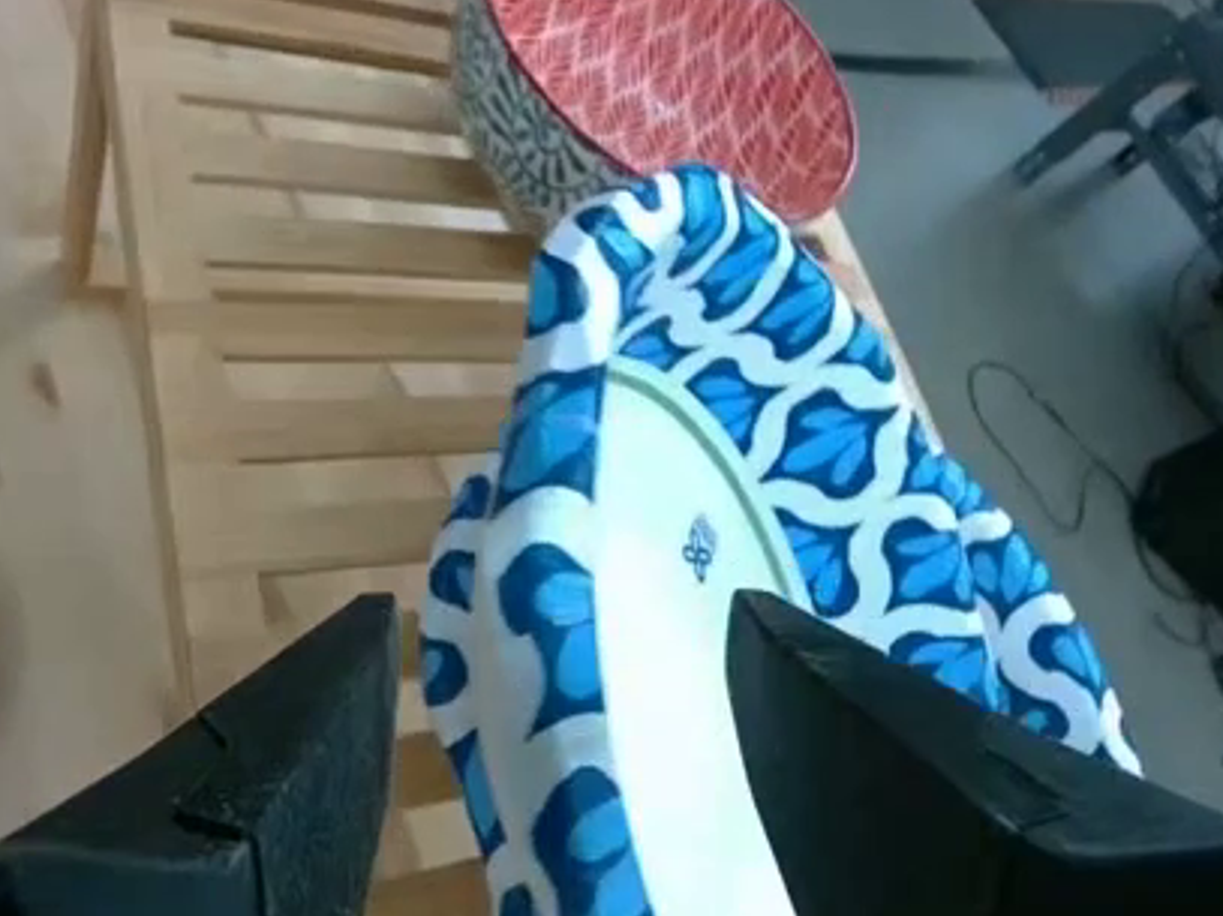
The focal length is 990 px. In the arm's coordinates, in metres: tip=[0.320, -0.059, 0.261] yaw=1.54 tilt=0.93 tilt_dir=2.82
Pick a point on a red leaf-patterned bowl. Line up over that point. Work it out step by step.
Red leaf-patterned bowl: at (641, 64)
Spot straight below the gripper: (240, 911)
Error right in the image ~ 0.062 m
Error up in the image ~ 0.222 m
Image right, in the arm's axes = (cos(yaw), sin(yaw)) = (cos(1.54), sin(1.54)) = (0.031, 1.000)
Image up, in the arm's axes = (-sin(yaw), cos(yaw)) = (-1.000, 0.031)
Move = error right * image right + error up * image up = 0.062 * (0.031, 1.000) + 0.222 * (-1.000, 0.031) = (-0.220, 0.069) m
New position = tip + move = (0.320, -0.059) + (-0.220, 0.069) = (0.100, 0.010) m
Distance to move = sqrt((-0.220)**2 + 0.069**2) = 0.231 m
Already lined up (within 0.02 m)? 0.231 >= 0.02, so no
